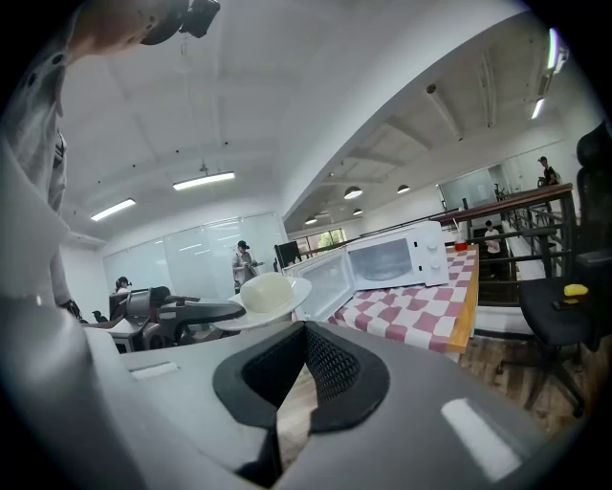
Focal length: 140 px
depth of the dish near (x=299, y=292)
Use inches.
8.5

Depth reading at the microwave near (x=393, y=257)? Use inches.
24.2

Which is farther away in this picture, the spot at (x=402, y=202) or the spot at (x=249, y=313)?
spot at (x=402, y=202)

